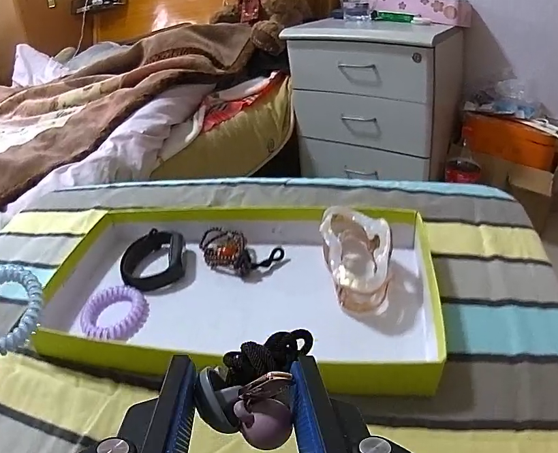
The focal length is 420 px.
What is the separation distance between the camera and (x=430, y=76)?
2.908ft

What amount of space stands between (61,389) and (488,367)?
279 millimetres

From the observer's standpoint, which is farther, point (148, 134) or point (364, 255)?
point (148, 134)

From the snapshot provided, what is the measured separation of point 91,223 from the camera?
1.377 feet

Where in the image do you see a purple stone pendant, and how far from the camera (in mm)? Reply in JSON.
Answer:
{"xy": [266, 417], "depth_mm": 104}

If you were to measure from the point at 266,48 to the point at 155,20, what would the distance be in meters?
0.980

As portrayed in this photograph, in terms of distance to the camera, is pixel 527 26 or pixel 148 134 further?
pixel 527 26

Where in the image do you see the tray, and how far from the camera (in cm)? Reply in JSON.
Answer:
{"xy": [242, 313], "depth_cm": 28.8}

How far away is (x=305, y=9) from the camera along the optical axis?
118.8 cm

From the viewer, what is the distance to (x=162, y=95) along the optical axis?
0.921 m

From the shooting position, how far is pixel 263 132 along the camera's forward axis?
1.086 m

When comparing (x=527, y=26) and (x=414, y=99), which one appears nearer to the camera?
(x=414, y=99)

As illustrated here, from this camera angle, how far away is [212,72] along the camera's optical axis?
1.043 meters

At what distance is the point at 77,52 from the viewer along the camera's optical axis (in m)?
1.964

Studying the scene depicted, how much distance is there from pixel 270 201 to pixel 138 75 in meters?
0.863

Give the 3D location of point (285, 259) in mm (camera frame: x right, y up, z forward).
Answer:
(5, -26, 333)

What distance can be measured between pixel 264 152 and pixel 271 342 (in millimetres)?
1000

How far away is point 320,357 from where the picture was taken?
0.250 meters

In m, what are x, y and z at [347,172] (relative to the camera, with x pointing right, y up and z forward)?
(0.191, 0.150, 1.147)
